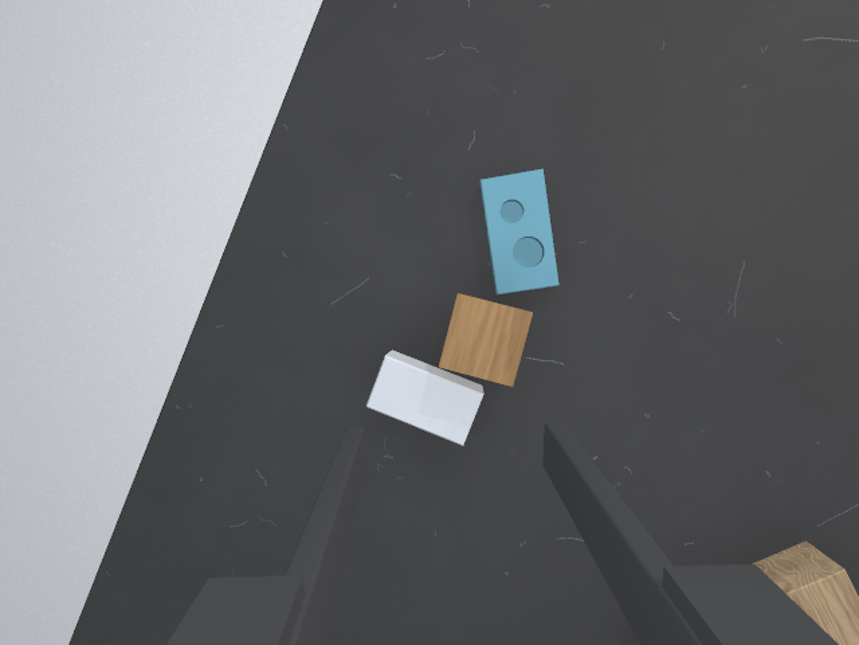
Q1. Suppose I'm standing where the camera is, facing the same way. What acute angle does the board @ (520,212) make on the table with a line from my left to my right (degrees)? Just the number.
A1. 81

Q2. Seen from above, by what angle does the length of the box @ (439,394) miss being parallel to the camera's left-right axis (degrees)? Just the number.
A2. 21

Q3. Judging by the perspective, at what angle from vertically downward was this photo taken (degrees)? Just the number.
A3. 6

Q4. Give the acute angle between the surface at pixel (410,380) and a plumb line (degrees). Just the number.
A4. 90

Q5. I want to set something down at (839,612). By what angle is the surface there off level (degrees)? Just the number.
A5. 0

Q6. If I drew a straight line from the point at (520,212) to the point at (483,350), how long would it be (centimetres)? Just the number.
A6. 8

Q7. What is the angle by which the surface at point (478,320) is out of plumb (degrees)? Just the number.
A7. 90

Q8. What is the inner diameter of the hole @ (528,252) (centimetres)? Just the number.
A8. 2

